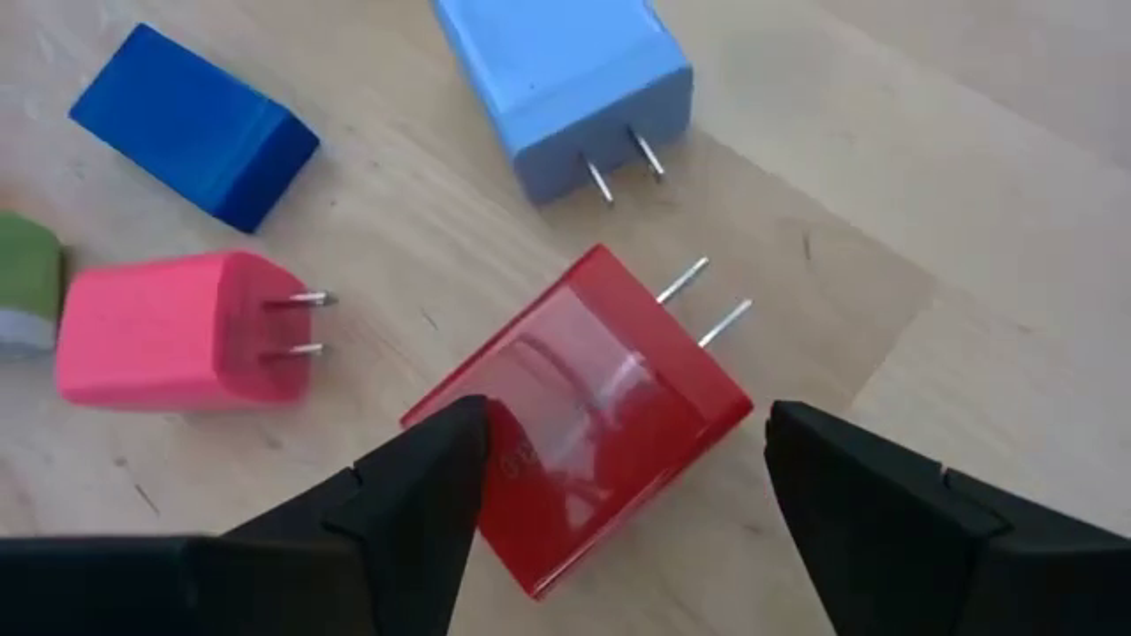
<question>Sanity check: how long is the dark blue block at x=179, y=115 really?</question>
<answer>54 mm</answer>
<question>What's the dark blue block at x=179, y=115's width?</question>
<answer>31 mm</answer>
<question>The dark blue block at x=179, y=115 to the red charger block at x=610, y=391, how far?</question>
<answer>128 mm</answer>
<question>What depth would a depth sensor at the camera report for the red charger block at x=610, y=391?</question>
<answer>103 mm</answer>
